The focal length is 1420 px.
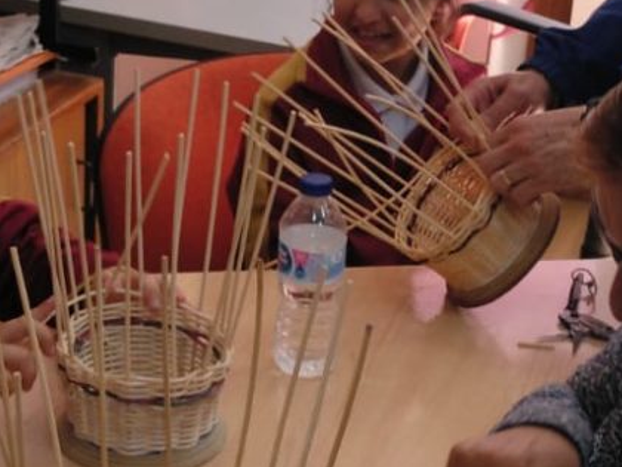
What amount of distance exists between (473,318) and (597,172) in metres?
0.77

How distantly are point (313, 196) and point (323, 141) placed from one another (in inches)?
18.8

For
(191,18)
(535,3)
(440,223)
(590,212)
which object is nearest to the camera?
(440,223)

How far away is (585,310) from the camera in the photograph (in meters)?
1.73

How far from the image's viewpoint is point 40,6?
2849 mm

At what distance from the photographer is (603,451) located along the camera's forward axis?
1.20 metres

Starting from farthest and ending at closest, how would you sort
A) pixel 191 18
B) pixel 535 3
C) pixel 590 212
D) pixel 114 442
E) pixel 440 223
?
1. pixel 535 3
2. pixel 191 18
3. pixel 590 212
4. pixel 440 223
5. pixel 114 442

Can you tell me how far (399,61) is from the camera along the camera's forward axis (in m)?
2.27

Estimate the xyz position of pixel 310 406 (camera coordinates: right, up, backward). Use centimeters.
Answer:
(0, -19, -153)

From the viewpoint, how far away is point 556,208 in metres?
1.65

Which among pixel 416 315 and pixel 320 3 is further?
pixel 320 3

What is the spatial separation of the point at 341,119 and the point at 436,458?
89 centimetres

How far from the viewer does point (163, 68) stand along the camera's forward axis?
2.46m

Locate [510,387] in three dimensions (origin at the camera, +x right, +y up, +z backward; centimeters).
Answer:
(23, -17, -160)

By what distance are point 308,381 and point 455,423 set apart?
18 cm

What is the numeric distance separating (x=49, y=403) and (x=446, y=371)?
67 cm

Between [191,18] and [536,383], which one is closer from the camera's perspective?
[536,383]

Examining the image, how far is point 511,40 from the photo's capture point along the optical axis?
3.88 m

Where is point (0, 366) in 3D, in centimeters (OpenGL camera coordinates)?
(-23, -10, -105)

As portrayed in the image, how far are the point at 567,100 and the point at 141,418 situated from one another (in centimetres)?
96

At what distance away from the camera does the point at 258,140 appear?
141 cm

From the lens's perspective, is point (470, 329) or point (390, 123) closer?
point (470, 329)

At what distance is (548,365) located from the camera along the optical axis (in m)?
1.65
